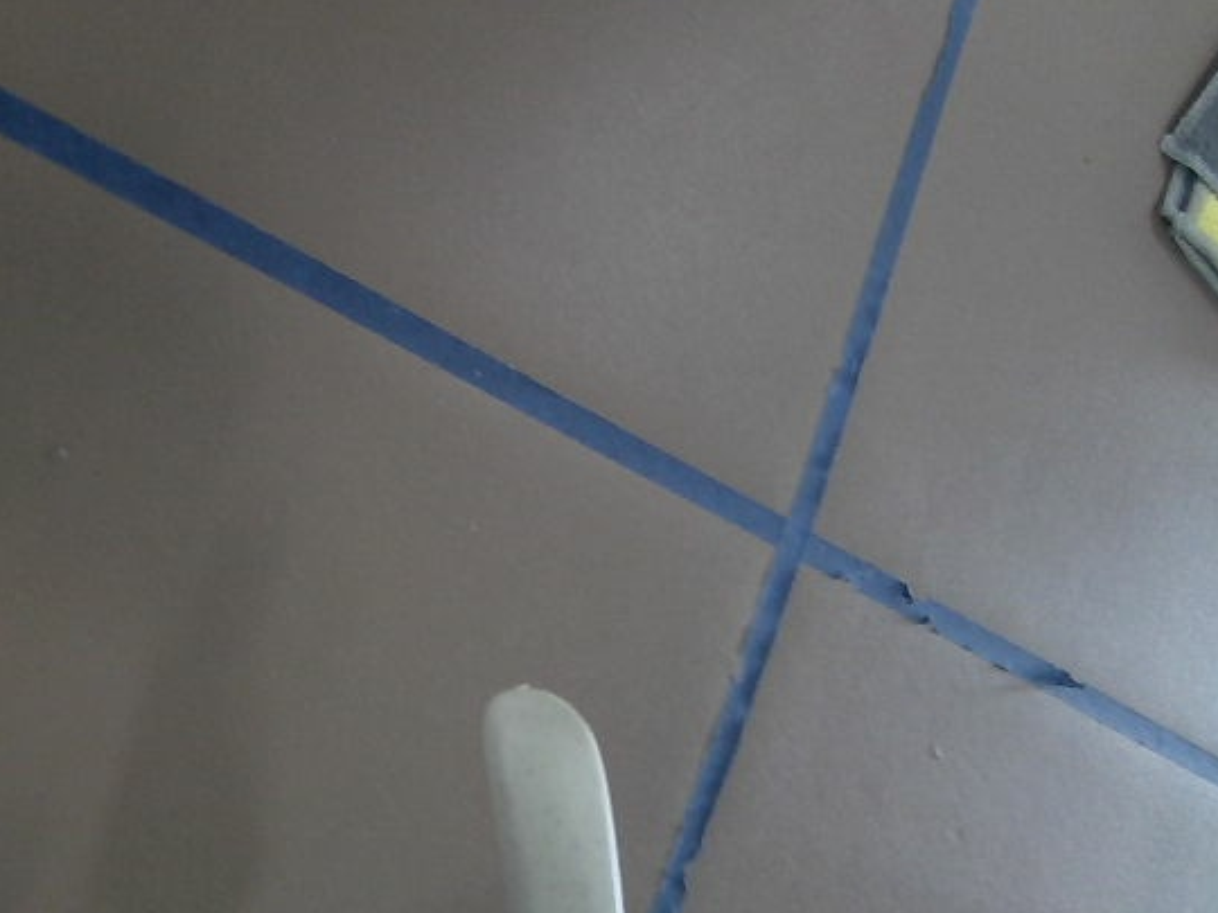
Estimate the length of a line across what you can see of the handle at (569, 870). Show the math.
Real size ~ 1.6 cm
Edge pixels: (506, 880), (618, 864)
Apparent size = sqrt((618 - 506)**2 + (880 - 864)**2) = 113 px
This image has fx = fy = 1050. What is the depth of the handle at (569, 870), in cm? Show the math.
Distance = focal length * real size / apparent size = 1050 * 1.6 / 113 = 14.9 cm
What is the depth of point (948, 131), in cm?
35.7
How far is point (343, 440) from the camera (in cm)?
26.7
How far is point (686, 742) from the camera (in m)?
0.304
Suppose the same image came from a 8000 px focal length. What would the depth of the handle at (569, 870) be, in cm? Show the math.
Distance = focal length * real size / apparent size = 8000 * 1.6 / 113 = 113.3 cm
